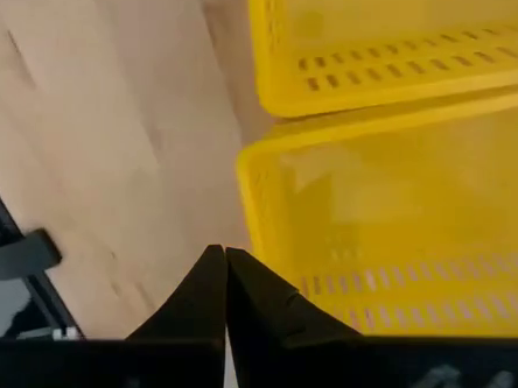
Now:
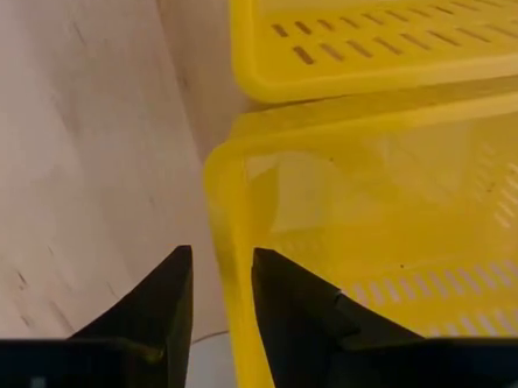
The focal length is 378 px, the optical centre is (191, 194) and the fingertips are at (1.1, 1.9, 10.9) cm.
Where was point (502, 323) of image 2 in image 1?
[513, 303]
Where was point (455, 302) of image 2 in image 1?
[471, 283]
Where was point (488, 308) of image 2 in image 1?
[501, 289]
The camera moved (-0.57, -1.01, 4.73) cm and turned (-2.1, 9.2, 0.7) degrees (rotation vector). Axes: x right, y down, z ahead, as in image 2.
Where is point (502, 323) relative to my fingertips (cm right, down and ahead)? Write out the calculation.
Same point in image 1: (513, 303)
Lens distortion: small
With the camera's turn undone = (513, 303) rotated by (2.1, -9.2, -0.7) degrees = (419, 274)
Parallax in x = 419 - 502 = -83 px
Pixels from centre = 419 - 191 = 228 px
Depth = (focal length × move right - pixels from centre × move ahead) / parallax = (378 × (-0.57) - 228 × 4.73) / (-83) = (-215.46 - 1078.44) / (-83) = -1293.9 / (-83) = 15.6 cm
Right of the camera ≈ 13.0 cm
Down from the camera ≈ 5.4 cm
From the fingertips = (right, down, depth) - fingertips = (13.0, 5.4, 15.6) - (1.1, 1.9, 10.9) = (11.9, 3.5, 4.7) cm
Between the fingers? no
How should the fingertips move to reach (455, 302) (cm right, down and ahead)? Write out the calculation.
Same point in image 1: (471, 283)
Lens distortion: small
With the camera's turn undone = (471, 283) rotated by (2.1, -9.2, -0.7) degrees = (386, 258)
Parallax in x = 386 - 455 = -69 px
Pixels from centre = 386 - 191 = 195 px
Depth = (focal length × move right - pixels from centre × move ahead) / parallax = (378 × (-0.57) - 195 × 4.73) / (-69) = (-215.46 - 922.35) / (-69) = -1137.81 / (-69) = 16.5 cm
Right of the camera ≈ 11.7 cm
Down from the camera ≈ 4.8 cm
From the fingertips = (right, down, depth) - fingertips = (11.7, 4.8, 16.5) - (1.1, 1.9, 10.9) = (10.6, 2.9, 5.6) cm
Between the fingers? no
